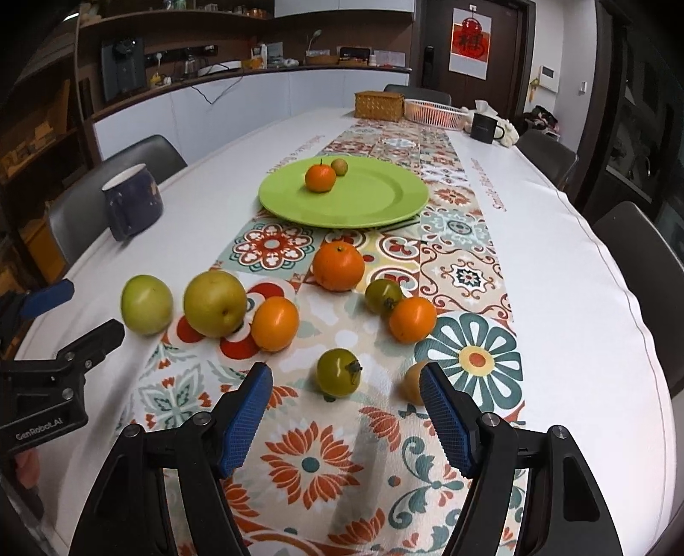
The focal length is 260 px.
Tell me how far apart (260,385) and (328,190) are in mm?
292

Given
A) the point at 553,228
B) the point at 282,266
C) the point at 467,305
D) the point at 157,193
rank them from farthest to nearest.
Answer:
the point at 553,228, the point at 157,193, the point at 282,266, the point at 467,305

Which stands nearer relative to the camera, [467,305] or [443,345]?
[443,345]

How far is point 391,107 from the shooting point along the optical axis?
72.5cm

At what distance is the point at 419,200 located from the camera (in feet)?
0.980

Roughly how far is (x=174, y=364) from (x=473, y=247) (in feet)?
1.035

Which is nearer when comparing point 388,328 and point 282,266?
point 388,328

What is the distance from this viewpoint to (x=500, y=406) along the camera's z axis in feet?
0.497

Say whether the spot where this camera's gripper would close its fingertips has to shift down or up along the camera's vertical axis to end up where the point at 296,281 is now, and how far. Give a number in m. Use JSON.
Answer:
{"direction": "up", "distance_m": 0.048}

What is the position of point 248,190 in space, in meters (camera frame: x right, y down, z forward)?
(-0.148, -0.157, 0.358)

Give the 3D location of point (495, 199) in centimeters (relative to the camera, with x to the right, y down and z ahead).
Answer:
(25.2, -16.0, 37.2)

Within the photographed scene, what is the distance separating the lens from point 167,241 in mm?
274

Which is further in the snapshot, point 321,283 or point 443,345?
point 321,283

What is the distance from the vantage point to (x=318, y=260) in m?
0.206

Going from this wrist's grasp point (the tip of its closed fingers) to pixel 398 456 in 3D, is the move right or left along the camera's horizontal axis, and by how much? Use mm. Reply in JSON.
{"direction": "right", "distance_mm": 30}

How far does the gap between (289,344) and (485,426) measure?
0.476 feet

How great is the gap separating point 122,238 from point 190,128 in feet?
3.333

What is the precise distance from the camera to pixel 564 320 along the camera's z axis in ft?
0.667

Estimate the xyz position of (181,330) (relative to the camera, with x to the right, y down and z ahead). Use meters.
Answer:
(-0.138, 0.030, 0.189)

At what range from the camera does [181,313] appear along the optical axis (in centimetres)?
20.1

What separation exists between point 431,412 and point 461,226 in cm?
26.3

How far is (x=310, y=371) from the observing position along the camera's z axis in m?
0.172

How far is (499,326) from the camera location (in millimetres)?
199

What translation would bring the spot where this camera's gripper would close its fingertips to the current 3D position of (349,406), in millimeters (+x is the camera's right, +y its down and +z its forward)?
(1, 34, 27)

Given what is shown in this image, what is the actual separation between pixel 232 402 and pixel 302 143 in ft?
1.959

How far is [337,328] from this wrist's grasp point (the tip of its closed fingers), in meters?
0.069

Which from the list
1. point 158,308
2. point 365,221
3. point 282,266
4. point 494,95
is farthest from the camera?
point 494,95
